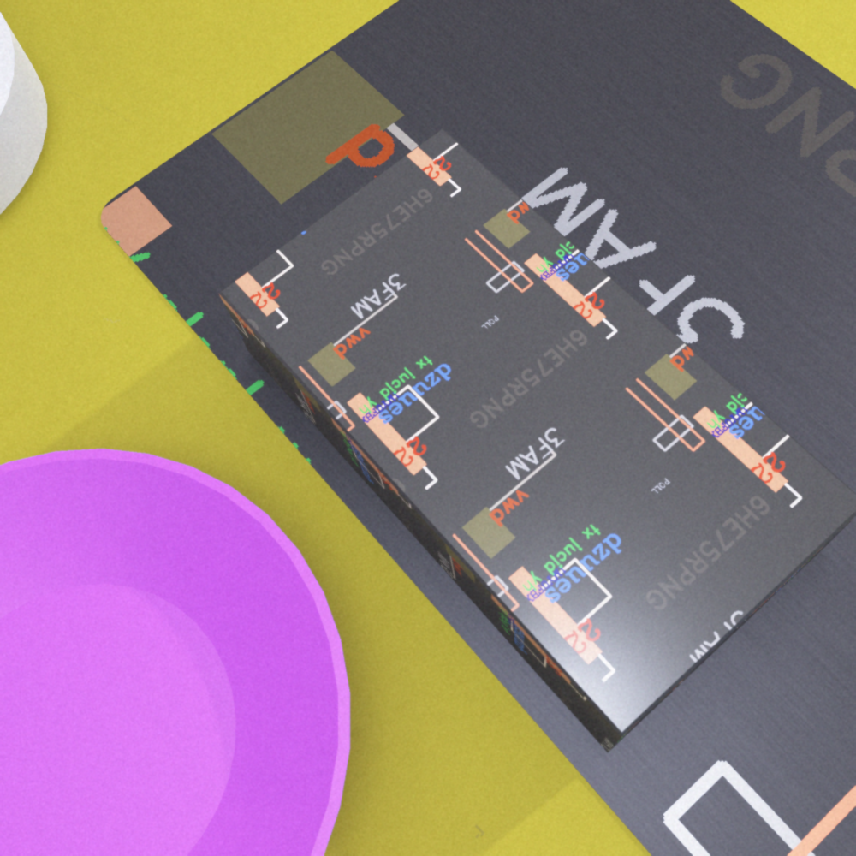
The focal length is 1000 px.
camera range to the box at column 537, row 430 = 26.9 centimetres
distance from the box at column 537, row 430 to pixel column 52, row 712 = 15.9 centimetres
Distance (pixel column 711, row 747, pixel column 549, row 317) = 12.6 centimetres
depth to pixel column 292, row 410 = 32.0 centimetres
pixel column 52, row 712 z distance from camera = 28.4 centimetres
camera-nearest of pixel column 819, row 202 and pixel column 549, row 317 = Pixel column 549, row 317
